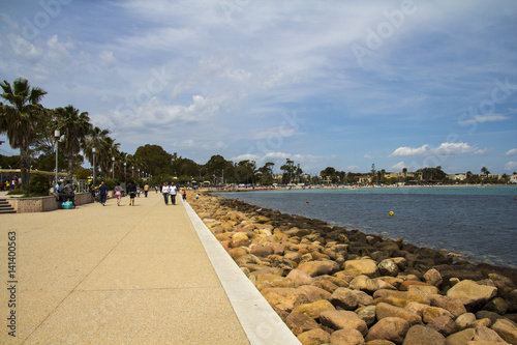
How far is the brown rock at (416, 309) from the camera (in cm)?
509.4
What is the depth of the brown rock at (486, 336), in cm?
430.1
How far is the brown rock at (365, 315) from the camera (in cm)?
500.8
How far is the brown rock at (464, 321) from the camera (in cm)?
483.2
